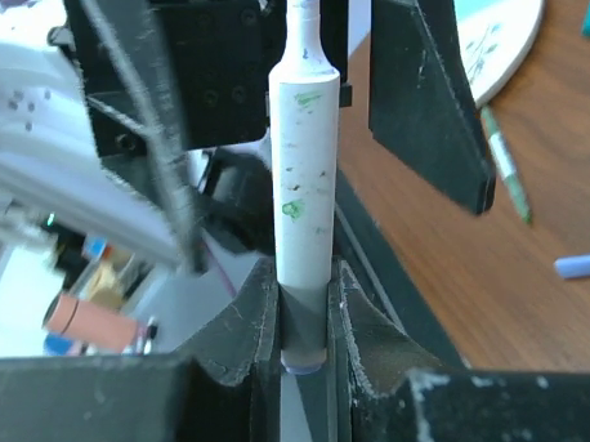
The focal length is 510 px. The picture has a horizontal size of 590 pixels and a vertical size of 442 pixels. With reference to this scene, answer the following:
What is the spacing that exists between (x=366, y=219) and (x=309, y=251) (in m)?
0.404

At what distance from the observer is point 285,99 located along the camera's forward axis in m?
0.092

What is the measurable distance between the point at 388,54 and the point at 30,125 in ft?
1.222

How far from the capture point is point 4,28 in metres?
0.308

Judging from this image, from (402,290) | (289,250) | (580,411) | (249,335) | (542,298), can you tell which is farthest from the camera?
(402,290)

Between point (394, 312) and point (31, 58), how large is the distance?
321 millimetres

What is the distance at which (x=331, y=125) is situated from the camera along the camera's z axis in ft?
0.315

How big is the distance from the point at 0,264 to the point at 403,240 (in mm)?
3066

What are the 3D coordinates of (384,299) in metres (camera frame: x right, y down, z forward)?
(0.077, 0.068, 0.436)

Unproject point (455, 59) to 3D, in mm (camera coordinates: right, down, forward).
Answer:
(45, -45, 139)

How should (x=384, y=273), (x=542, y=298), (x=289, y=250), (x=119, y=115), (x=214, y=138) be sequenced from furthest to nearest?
(x=384, y=273) → (x=542, y=298) → (x=214, y=138) → (x=119, y=115) → (x=289, y=250)

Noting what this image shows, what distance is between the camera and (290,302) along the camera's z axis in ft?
0.396

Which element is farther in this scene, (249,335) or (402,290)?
(402,290)

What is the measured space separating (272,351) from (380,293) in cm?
36.6

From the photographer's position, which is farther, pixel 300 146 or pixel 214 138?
pixel 214 138

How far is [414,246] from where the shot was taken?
0.438 m

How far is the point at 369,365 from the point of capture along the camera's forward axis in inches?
3.03

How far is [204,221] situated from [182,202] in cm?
35.3

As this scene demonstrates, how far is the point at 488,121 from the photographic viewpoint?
42.3cm

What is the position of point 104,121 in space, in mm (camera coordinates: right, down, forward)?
(-61, -32, 163)

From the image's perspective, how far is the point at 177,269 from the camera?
84.9 cm

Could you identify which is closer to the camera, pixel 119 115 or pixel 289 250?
pixel 289 250

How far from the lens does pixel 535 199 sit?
35.9cm
